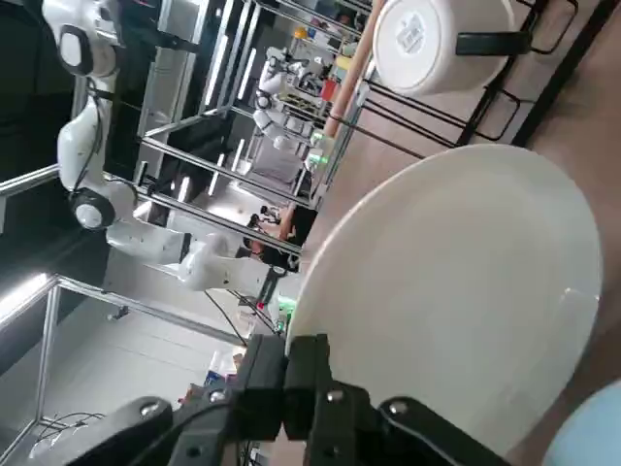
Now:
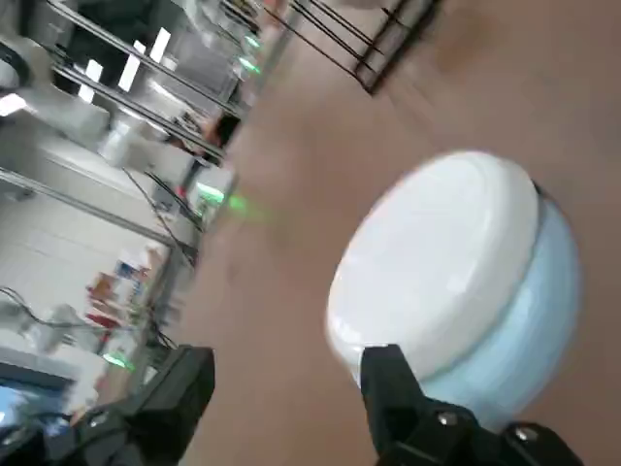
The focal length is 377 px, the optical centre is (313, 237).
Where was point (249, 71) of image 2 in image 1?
[317, 162]
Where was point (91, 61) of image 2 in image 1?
[181, 177]
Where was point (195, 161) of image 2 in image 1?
[270, 271]
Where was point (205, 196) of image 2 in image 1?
[283, 307]
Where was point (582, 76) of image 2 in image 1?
out of view
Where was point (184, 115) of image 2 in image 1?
[262, 208]
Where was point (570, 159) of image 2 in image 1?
out of view
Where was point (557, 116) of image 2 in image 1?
out of view
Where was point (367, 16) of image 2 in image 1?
[449, 95]
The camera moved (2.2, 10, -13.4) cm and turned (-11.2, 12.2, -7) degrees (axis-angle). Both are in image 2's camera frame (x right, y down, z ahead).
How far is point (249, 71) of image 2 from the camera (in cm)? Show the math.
Match in image 1: (317, 162)
Lens distortion: small
Without the rotation = (317, 162) rotated by (11.2, -12.2, 7) degrees = (248, 75)
Shift in y = 75 - 71 = 4 px, too small to triangulate
Depth by eye ≈ 274.4 cm
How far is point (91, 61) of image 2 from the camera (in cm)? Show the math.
Match in image 1: (181, 177)
Lens distortion: small
Without the rotation = (181, 177) rotated by (11.2, -12.2, 7) degrees = (85, 62)
Shift in x = 85 - 91 = -6 px, too small to triangulate
Depth by eye ≈ 562.2 cm
